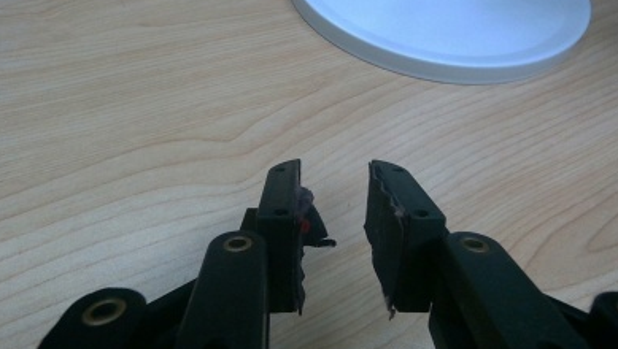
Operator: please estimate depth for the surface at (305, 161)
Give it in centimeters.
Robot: 16.3 centimeters.
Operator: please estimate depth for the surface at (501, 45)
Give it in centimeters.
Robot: The camera is 20.6 centimeters from the surface at (501, 45).
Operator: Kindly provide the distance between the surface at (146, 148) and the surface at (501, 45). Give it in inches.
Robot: About 8.1 inches, straight-line.
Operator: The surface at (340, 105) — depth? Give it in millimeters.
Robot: I'd say 185 millimeters.
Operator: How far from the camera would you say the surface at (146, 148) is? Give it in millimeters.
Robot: Estimated at 161 millimeters.
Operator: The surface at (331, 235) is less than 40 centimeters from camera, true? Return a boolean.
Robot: True
